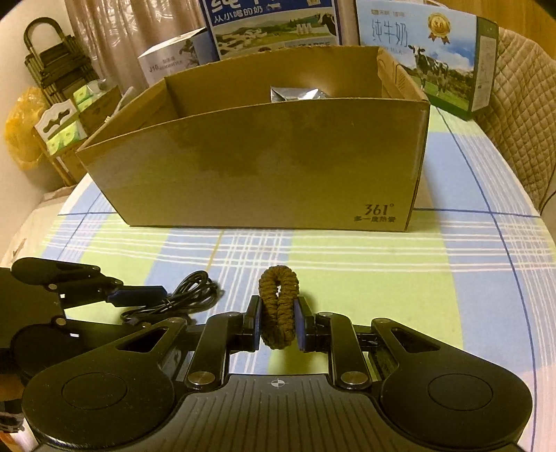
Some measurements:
Q: How far into the scene is pixel (326, 75), counting from the camera in mm? Digits only.
A: 300
Q: How far is pixel (216, 353) from me, looking through this camera in mm? Digits only.
A: 68
Q: Tell me how much more distant pixel (417, 66) is than pixel (220, 420). In mm, please. Digits only.
A: 308
